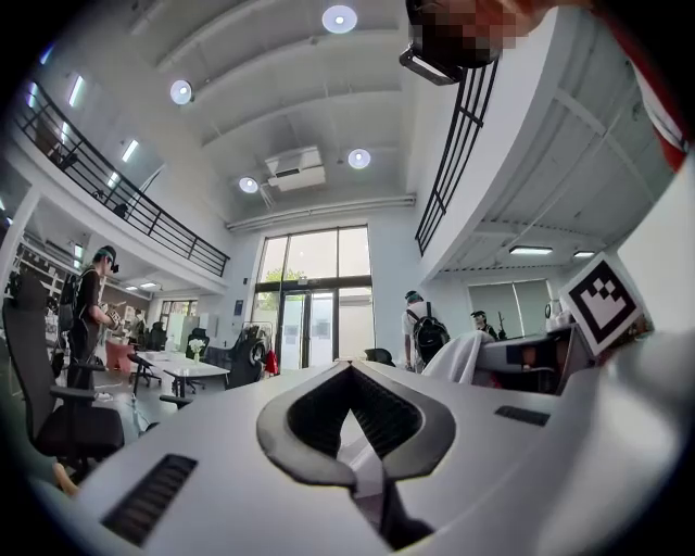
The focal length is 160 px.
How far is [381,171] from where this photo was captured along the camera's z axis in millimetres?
4645

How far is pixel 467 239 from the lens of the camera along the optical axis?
2.55 meters

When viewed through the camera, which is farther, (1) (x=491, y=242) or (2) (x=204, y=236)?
(2) (x=204, y=236)

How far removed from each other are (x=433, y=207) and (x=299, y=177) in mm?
3631

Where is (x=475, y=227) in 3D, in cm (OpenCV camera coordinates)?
(184.3, -75.6, 196.1)

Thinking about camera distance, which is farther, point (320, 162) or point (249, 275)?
point (249, 275)

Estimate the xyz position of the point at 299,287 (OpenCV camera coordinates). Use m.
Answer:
(-1.404, 0.220, 4.670)

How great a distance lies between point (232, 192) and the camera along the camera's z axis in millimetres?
5045

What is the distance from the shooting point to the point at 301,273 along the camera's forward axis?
484.8cm

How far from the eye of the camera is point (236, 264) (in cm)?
501.9

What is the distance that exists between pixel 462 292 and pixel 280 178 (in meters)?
5.90

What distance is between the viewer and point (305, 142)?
382.8 cm

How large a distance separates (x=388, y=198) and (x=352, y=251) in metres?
1.94

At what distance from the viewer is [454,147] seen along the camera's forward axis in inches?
74.51

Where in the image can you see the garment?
(460,358)

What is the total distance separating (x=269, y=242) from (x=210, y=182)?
3.04m

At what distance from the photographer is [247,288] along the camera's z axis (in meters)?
4.64
